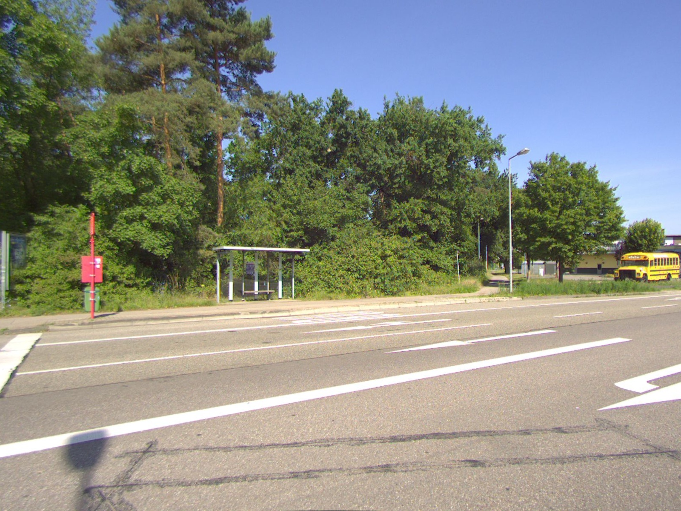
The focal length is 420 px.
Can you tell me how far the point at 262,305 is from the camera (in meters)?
14.5

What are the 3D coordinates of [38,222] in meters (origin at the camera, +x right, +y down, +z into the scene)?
(-12.73, -1.33, 17.51)

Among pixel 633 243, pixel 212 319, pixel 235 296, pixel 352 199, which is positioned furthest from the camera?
pixel 633 243

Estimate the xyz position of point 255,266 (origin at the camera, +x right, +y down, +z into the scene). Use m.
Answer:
(-4.19, 0.52, 20.48)

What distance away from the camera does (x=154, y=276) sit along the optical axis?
2091 centimetres

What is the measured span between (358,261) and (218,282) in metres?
7.39

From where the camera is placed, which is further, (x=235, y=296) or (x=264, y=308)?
(x=235, y=296)

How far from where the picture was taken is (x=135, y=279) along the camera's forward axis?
58.4ft

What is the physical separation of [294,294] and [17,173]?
16.5 metres

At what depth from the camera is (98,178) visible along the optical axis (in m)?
15.9

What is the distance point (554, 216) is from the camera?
33002 mm

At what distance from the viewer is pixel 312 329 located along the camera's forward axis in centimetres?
949

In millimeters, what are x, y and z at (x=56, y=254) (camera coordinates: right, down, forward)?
(-10549, -26, 15415)

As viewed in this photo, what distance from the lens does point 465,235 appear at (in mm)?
41698

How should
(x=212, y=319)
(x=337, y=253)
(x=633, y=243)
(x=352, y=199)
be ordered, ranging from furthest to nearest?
(x=633, y=243)
(x=352, y=199)
(x=337, y=253)
(x=212, y=319)

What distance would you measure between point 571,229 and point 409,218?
11.1 m

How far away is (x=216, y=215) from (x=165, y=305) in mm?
9906

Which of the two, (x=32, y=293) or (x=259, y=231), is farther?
(x=259, y=231)

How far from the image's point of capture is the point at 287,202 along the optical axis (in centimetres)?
2568

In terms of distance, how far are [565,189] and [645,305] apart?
54.4 feet

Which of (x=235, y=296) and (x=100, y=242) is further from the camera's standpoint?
(x=235, y=296)

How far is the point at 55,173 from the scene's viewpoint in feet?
71.0

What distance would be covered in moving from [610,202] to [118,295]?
33.2 m
